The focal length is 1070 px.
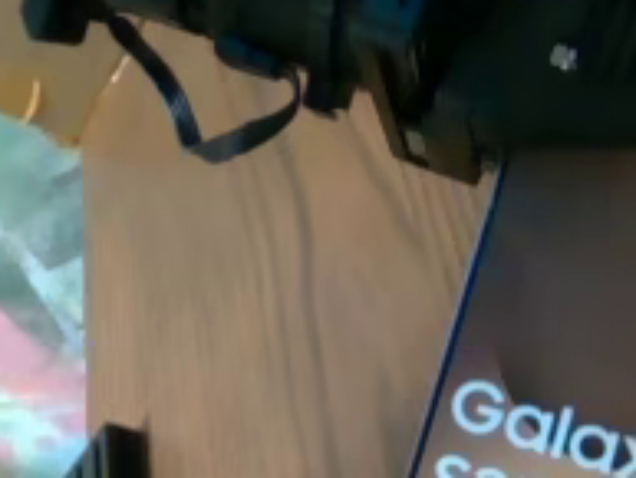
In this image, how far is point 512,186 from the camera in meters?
0.260

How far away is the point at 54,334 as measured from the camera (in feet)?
3.300

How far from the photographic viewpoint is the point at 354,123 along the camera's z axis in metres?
0.466

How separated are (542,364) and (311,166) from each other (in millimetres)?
248

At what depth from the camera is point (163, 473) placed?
19.99 inches

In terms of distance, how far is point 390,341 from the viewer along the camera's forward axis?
0.389 m

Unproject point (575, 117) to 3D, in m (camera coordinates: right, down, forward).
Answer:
(0.056, -0.027, 0.240)

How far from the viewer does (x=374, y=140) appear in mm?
448

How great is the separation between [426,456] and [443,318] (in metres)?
0.115

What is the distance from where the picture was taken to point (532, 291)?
0.255 metres

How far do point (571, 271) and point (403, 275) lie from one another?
144 millimetres

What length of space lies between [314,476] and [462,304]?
0.534ft

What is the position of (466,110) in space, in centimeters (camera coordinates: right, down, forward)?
(3.2, -2.9, 24.2)

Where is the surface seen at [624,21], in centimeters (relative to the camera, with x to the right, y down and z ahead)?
(6.7, -4.8, 24.2)

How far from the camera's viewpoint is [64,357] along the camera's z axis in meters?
1.025

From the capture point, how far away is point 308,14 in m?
0.255

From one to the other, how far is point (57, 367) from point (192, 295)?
525 millimetres
